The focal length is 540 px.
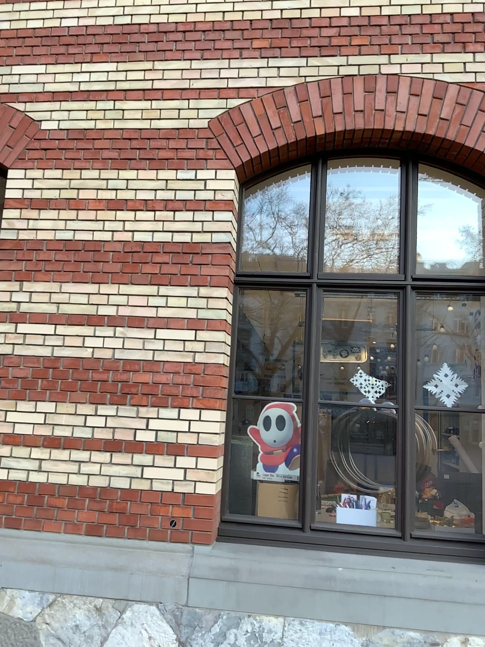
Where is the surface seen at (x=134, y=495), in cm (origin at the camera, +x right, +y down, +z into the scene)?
(-65, 108, 323)

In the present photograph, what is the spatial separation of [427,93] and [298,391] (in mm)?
2078

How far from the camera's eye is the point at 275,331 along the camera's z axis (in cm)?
357

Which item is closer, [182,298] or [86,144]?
[182,298]

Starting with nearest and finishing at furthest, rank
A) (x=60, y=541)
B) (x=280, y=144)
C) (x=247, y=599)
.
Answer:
1. (x=247, y=599)
2. (x=60, y=541)
3. (x=280, y=144)

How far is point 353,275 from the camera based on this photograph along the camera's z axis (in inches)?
139

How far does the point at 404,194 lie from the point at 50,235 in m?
2.37

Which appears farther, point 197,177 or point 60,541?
point 197,177

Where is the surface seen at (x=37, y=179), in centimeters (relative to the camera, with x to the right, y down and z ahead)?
(-139, -94, 366)

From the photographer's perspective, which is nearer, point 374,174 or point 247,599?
point 247,599

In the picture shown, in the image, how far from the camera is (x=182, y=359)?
333 cm

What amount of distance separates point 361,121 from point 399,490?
233 centimetres

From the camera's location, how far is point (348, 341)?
3512 mm

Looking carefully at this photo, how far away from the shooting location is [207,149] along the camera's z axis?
3.54 metres

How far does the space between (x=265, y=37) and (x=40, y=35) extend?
63.5 inches

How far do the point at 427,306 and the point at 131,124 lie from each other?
2.32 metres

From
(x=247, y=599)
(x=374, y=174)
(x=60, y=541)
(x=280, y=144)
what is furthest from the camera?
(x=374, y=174)

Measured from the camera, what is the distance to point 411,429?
3328 mm

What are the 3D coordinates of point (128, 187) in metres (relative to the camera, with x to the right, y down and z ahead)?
(-0.75, -0.86, 3.56)

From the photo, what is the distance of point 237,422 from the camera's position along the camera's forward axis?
3590 millimetres

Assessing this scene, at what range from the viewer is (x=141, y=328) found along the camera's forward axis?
3.39 metres

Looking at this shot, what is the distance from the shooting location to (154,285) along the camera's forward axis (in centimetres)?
342

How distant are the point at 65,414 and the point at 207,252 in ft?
4.43
